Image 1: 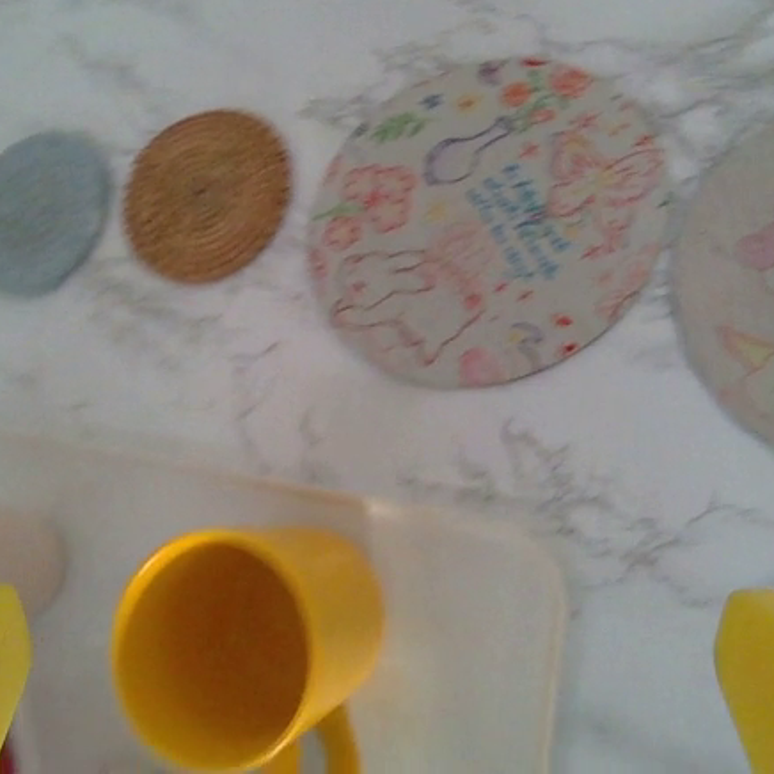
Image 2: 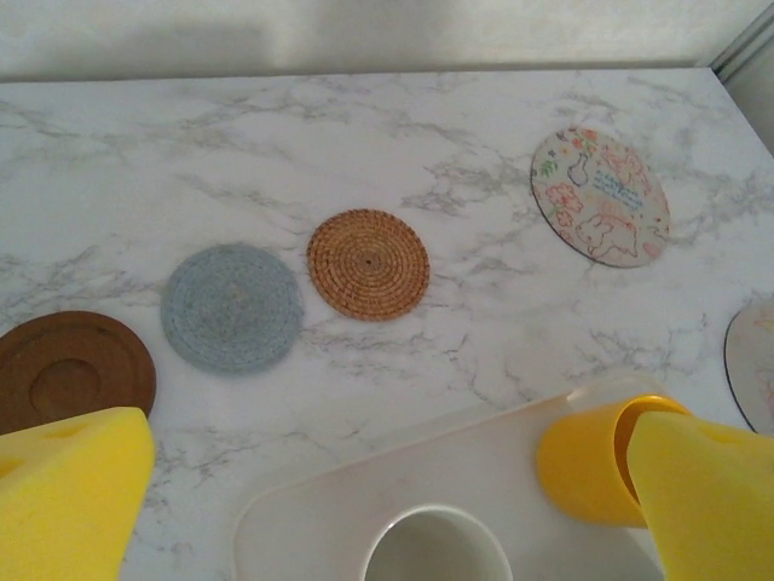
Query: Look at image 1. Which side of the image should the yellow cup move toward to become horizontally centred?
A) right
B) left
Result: A
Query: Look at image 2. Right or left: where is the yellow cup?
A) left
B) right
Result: B
